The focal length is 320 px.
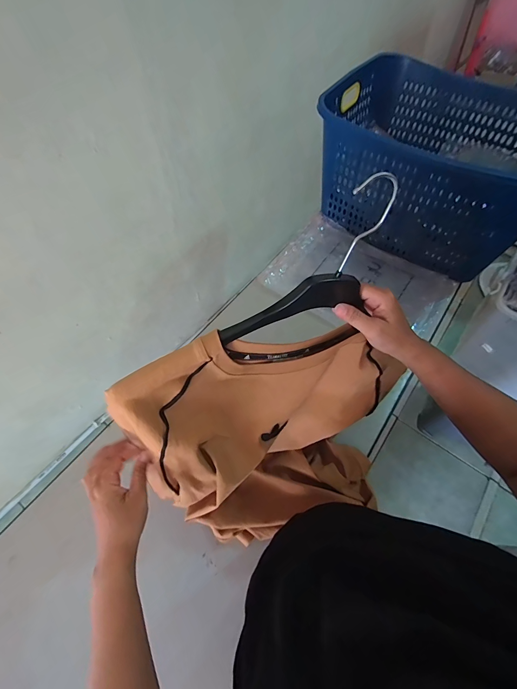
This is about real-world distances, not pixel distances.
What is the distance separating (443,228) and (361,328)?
54.0 centimetres

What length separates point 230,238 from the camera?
142.6cm

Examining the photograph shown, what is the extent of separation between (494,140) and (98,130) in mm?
1012

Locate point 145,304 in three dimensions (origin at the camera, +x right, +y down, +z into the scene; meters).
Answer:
(-0.433, -0.152, 1.214)

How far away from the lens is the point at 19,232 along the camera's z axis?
75.6 cm

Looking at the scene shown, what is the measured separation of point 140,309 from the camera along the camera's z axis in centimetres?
120.7

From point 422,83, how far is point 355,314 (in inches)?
34.61

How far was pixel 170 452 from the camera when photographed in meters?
0.35

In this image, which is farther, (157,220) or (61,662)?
(157,220)

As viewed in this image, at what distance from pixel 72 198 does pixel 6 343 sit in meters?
0.43

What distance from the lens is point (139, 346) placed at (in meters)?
1.29

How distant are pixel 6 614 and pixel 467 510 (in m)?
1.35

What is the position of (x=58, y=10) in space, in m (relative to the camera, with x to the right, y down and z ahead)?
(-0.386, -0.645, 0.613)

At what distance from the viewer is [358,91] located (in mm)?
822

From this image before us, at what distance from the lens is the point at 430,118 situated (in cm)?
89.1

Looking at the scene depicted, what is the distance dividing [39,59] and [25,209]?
0.970ft

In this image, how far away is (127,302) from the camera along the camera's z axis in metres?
1.14

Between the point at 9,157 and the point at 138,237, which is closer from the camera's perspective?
the point at 9,157

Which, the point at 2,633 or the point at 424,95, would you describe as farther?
the point at 424,95

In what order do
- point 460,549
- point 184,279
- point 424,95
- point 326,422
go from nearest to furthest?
point 460,549 < point 326,422 < point 424,95 < point 184,279

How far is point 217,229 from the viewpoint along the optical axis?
1298 millimetres

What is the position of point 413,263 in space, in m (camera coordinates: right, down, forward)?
(0.416, -0.218, 0.853)

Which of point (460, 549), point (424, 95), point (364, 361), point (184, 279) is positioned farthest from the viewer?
point (184, 279)
